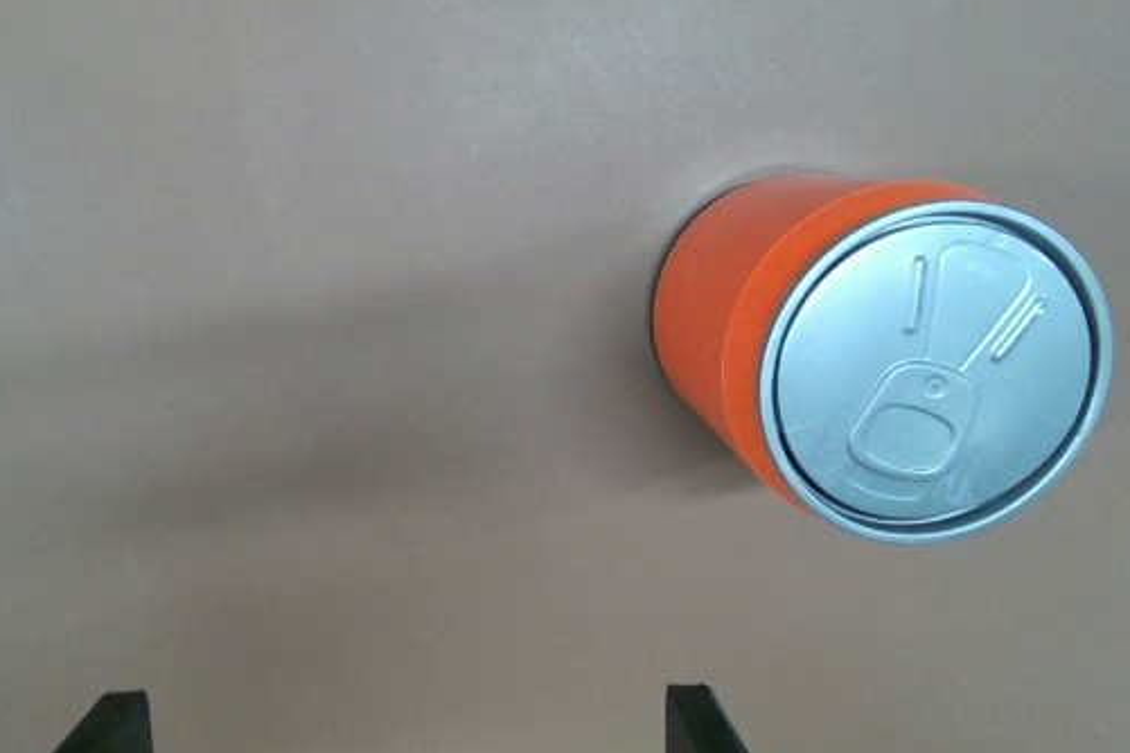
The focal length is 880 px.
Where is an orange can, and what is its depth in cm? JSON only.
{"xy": [896, 343], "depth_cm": 43.5}
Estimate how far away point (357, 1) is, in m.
0.56
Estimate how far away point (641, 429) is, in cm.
63.0
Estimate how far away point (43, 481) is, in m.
0.64
